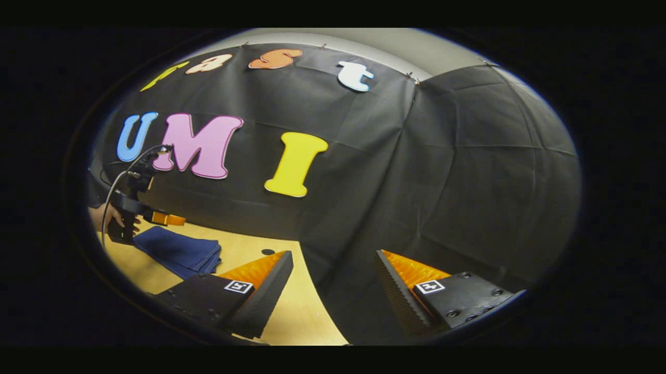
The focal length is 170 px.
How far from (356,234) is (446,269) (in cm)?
41.0

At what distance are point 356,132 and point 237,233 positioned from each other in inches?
26.97

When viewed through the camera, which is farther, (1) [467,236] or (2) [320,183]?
(2) [320,183]

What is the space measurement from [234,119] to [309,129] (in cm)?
28.0

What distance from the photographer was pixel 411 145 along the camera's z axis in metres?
0.580

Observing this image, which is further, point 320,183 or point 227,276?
point 320,183

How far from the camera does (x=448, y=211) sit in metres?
0.422

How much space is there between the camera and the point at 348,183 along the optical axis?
63.6cm

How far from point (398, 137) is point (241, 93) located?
65.6cm

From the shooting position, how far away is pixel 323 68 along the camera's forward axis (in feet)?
1.666

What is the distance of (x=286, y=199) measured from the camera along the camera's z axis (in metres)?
0.607

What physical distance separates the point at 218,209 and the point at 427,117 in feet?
3.161

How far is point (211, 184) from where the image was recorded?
1.580ft

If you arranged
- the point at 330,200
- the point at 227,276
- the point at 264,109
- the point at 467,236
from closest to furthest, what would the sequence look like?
the point at 227,276 < the point at 467,236 < the point at 264,109 < the point at 330,200

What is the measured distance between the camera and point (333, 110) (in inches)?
22.29

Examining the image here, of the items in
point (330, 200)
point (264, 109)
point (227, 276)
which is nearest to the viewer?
point (227, 276)

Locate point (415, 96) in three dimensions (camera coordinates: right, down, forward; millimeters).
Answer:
(424, -555, 641)

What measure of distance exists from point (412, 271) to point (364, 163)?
1.850 feet

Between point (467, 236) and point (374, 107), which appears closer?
point (467, 236)

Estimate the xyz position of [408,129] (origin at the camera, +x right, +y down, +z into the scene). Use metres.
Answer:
(0.319, -0.304, 0.612)

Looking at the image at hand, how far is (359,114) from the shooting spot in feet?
1.964

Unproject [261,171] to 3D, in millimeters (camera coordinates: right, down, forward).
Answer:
(-253, -81, 537)

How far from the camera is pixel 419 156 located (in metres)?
0.546
